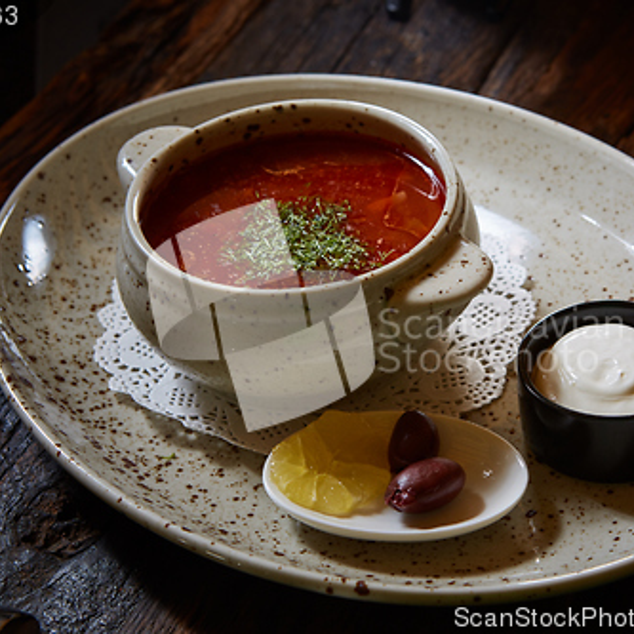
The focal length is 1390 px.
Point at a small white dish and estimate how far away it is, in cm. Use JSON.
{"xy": [442, 522], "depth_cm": 46.5}
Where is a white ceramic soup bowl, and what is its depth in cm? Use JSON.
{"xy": [296, 320], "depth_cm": 46.8}
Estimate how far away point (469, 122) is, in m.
0.622
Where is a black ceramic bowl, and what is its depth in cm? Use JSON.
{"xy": [612, 431], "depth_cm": 46.6}
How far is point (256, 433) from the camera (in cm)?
50.5
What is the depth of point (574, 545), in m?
0.466
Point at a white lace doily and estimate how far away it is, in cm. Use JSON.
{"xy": [404, 389], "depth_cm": 52.7}
